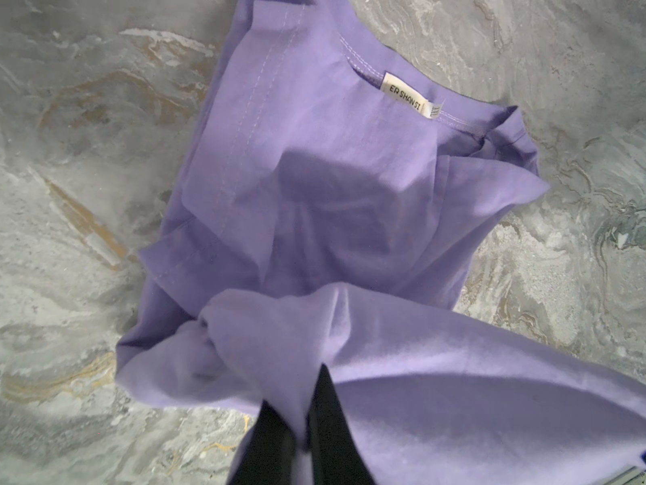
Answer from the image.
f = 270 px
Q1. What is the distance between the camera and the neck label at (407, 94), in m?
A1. ~0.181 m

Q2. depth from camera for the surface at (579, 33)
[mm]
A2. ~237 mm

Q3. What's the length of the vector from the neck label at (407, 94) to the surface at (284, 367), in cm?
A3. ~17.4 cm

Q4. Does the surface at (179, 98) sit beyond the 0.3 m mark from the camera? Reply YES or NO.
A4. NO

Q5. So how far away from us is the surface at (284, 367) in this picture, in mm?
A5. ~83 mm

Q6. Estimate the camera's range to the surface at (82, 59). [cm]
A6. ~11.2 cm

